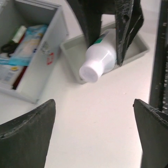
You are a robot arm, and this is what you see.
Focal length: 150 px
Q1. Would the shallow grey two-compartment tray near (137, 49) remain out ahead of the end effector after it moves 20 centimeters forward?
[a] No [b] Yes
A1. [b]

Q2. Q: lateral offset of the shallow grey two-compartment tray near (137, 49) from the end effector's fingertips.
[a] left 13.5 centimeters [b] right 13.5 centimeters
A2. [b]

